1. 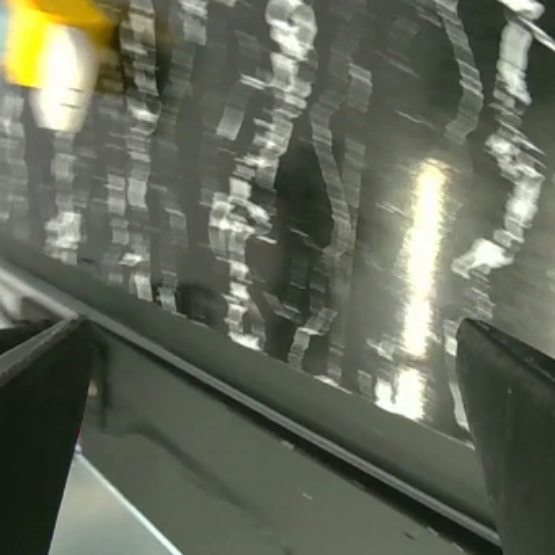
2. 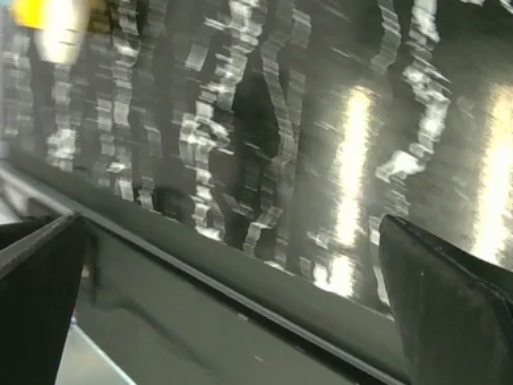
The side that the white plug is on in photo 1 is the left.
